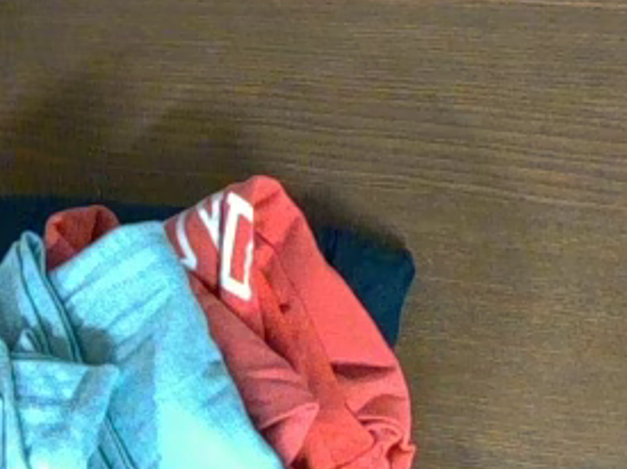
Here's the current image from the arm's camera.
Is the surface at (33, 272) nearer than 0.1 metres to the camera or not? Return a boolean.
False
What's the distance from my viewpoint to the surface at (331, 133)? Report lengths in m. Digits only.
0.407
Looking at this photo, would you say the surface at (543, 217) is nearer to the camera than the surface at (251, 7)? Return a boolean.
True
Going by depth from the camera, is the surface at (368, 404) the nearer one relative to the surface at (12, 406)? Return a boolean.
False
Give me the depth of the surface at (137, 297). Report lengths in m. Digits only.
0.293
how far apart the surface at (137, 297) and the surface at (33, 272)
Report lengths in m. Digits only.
0.050
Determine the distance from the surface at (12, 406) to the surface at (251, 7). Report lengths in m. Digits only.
0.255
